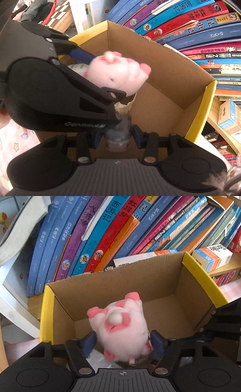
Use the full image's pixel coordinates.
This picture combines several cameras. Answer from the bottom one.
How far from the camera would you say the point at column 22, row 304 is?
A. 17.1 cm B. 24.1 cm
B
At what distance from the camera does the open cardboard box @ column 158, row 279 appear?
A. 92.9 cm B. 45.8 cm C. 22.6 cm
C
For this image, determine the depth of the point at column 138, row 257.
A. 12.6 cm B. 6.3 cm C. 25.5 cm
C
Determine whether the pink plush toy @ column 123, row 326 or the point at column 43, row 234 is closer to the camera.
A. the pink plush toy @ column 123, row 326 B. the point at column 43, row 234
A
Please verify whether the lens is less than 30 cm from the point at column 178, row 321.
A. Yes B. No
A
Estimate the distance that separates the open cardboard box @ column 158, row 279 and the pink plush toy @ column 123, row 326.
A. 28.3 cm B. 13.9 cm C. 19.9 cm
B
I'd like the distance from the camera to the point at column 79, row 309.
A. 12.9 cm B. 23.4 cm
B
